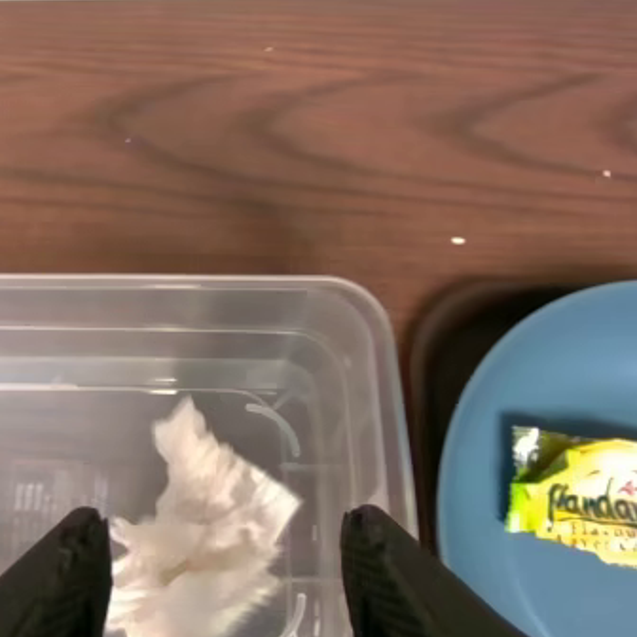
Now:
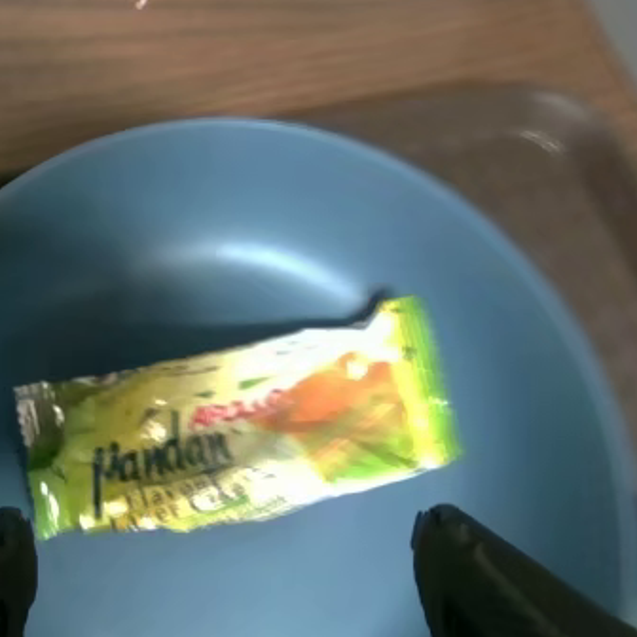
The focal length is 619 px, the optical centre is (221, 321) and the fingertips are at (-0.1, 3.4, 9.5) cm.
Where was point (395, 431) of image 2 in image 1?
out of view
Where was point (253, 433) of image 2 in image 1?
out of view
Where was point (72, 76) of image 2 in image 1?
[548, 220]
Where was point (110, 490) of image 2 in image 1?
[560, 514]
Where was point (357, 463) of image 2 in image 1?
out of view
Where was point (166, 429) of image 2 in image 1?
[601, 487]
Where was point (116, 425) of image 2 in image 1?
[575, 473]
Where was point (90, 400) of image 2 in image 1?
[568, 451]
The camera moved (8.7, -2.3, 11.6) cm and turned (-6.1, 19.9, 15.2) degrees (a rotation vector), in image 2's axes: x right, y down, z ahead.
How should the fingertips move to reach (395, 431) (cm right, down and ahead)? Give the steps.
Same point in image 1: out of view, so can't triangulate
Estimated depth: about 19.1 cm
Right of the camera = (x - centre x) * depth / focal length = (395 - 221) * 19.1 / 619 = 5.4 cm
Down from the camera = (y - centre y) * depth / focal length = (431 - 321) * 19.1 / 619 = 3.4 cm
Offset = (right, down, depth) - fingertips = (5.4, 3.4, 19.1) - (-0.1, 3.4, 9.5) = (5.5, 0.0, 9.6) cm
Between the fingers? no
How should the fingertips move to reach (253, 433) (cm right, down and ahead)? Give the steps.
Same point in image 1: out of view, so can't triangulate
Estimated depth: about 18.1 cm
Right of the camera = (x - centre x) * depth / focal length = (253 - 221) * 18.1 / 619 = 0.9 cm
Down from the camera = (y - centre y) * depth / focal length = (433 - 321) * 18.1 / 619 = 3.3 cm
Offset = (right, down, depth) - fingertips = (0.9, 3.3, 18.1) - (-0.1, 3.4, 9.5) = (1.0, -0.1, 8.6) cm
Between the fingers? no
